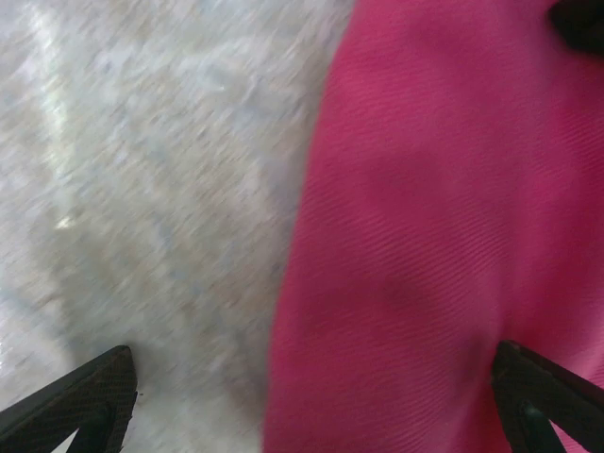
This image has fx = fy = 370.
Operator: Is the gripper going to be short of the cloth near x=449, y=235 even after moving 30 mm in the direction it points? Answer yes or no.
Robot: No.
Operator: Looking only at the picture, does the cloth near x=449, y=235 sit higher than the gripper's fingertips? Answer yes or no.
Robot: Yes.
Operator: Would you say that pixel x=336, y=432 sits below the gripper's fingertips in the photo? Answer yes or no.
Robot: Yes.
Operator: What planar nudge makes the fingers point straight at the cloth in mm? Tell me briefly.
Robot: Adjust 33 mm to the right and 31 mm up.
